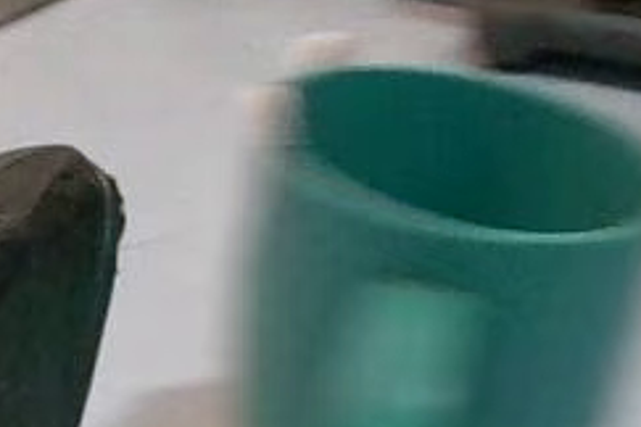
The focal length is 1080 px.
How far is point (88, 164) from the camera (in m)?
0.09
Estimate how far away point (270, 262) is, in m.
0.19
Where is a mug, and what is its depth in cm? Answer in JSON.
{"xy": [460, 230], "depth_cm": 16.6}
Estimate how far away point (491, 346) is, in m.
0.17
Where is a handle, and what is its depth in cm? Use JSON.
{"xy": [412, 338], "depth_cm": 16.2}
